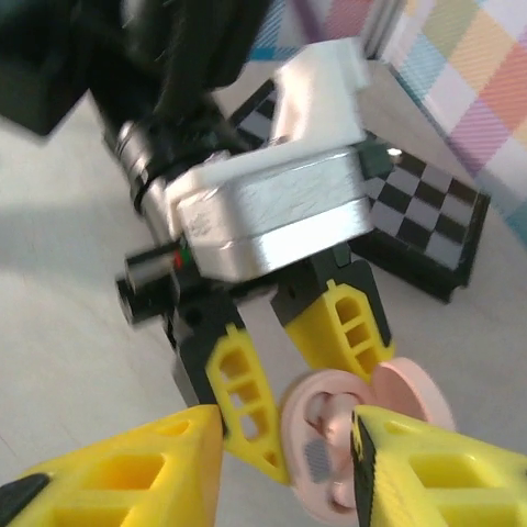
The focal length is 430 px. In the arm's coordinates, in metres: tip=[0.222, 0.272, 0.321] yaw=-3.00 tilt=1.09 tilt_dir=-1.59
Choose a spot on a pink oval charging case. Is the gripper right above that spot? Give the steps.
Pink oval charging case: at (318, 405)
Going straight down, the gripper lands: below the image
Gap right in the image ≈ 0.030 m
Gap up in the image ≈ 0.024 m
Image right, in the arm's axes = (cos(yaw), sin(yaw)) = (cos(-3.00), sin(-3.00)) = (-0.990, -0.141)
Image up, in the arm's axes = (-sin(yaw), cos(yaw)) = (0.141, -0.990)
Move = gap right × image right + gap up × image up = 0.030 × (-0.990, -0.141) + 0.024 × (0.141, -0.990) = (-0.026, -0.028) m
Target = tip + move = (0.222, 0.272) + (-0.026, -0.028) = (0.196, 0.244) m
Distance to move = √((-0.026)² + (-0.028)²) = 0.038 m
Lined up (within 0.02 m)? 0.038 ≥ 0.02, so no
